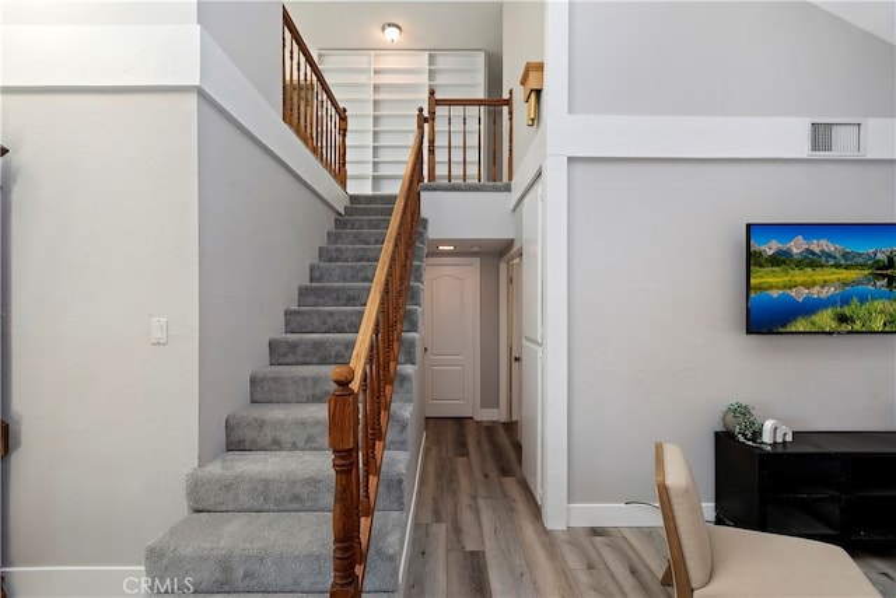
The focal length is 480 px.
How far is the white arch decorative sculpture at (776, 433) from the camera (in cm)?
268.5
